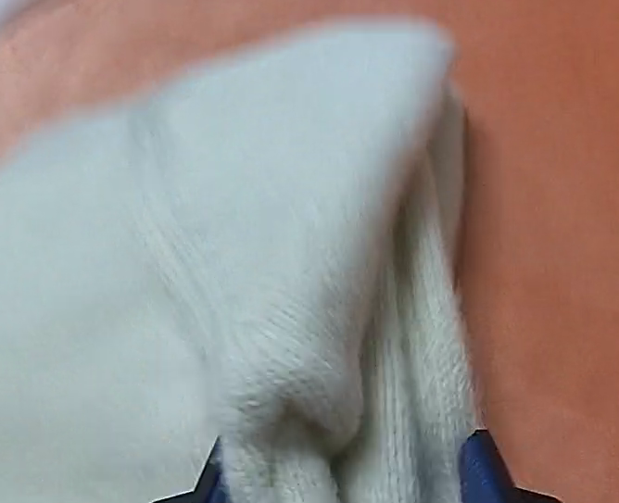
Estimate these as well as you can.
Tell me how far into the scene the surface at 597,373 sits, measured from the camera. Answer in centimetres. Tell me briefly. 14.9 cm.
How far would I have to move to get from the surface at 184,383 to the surface at 45,439 in a straight line? Answer in centimetres. Tell me briefly. Around 5.7 cm.
Need depth of the surface at 198,39 from the camera. Answer in centimetres. Tell me briefly. The depth is 42.3 cm.
Ranking the surface at 304,465 and the surface at 184,383 by distance from the camera, which comes out farther? Tell me briefly. The surface at 184,383 is the farther one.
If I'm looking through this camera, how far away is the surface at 45,439? Answer in centimetres. Tell me briefly. Somewhere near 16.2 cm.
Which has the larger distance to the camera, the surface at 500,39 or the surface at 308,162? Tell me briefly. The surface at 500,39 is the farther one.
